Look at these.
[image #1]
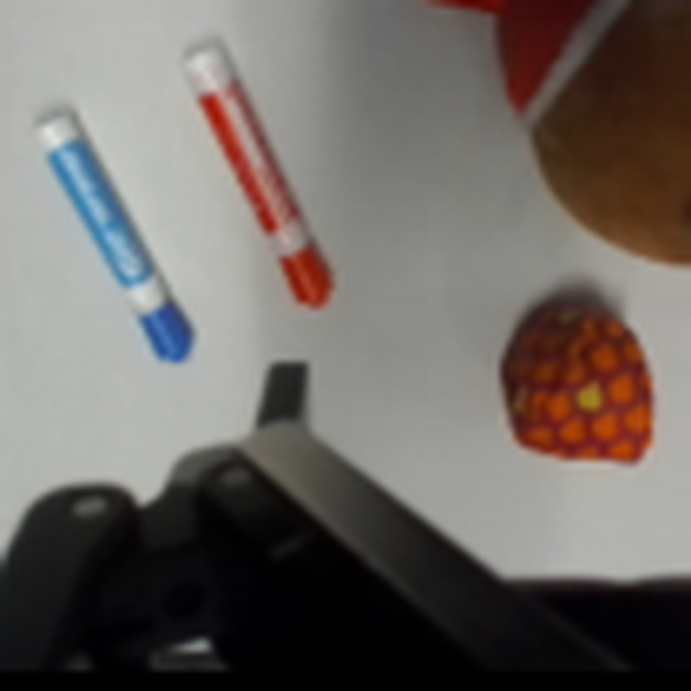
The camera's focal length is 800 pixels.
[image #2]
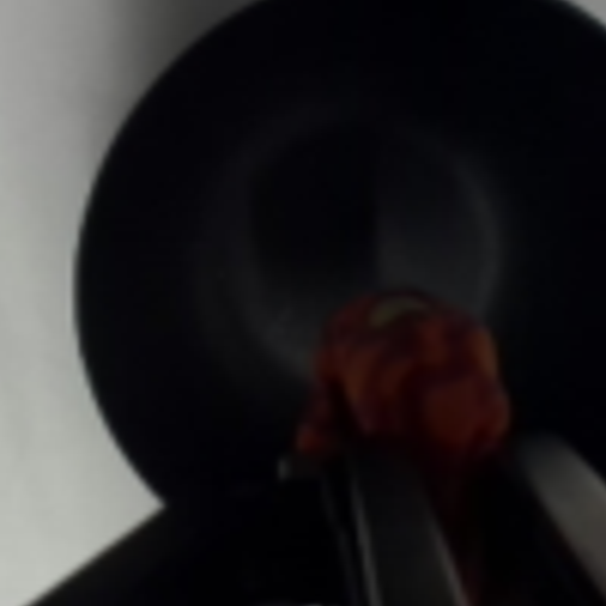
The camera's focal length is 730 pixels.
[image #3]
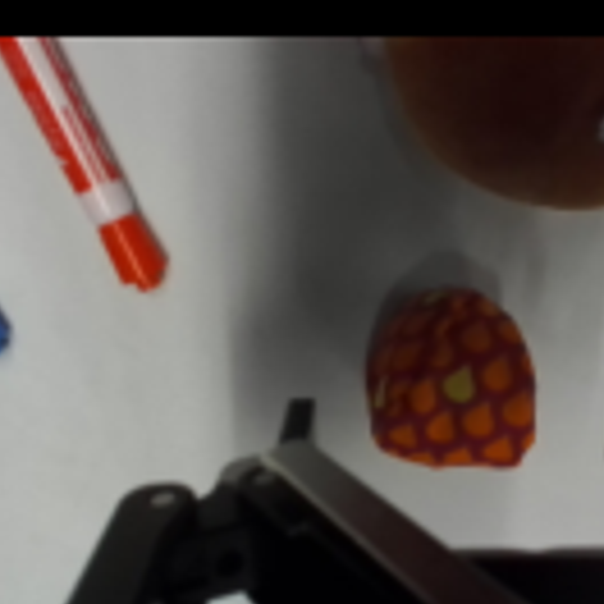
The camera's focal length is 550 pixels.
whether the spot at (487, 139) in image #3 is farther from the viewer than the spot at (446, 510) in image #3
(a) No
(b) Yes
(a) No
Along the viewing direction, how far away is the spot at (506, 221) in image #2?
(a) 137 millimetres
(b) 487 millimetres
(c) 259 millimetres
(c) 259 millimetres
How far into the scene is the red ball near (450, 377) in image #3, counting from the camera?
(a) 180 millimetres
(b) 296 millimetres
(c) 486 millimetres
(a) 180 millimetres
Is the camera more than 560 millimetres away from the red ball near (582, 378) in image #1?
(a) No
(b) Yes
(a) No
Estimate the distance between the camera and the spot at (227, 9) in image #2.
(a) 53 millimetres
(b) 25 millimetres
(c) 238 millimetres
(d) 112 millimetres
(c) 238 millimetres
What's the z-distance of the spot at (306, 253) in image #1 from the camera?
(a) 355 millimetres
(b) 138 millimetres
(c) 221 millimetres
(a) 355 millimetres
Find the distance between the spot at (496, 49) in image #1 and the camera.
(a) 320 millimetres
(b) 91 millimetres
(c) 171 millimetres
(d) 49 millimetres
(a) 320 millimetres
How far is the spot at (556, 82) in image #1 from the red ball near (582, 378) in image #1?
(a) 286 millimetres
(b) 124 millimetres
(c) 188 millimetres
(b) 124 millimetres
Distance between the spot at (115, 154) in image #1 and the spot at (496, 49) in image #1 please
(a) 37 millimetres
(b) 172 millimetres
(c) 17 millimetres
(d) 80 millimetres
(b) 172 millimetres
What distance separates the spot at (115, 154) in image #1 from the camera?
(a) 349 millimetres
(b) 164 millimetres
(a) 349 millimetres
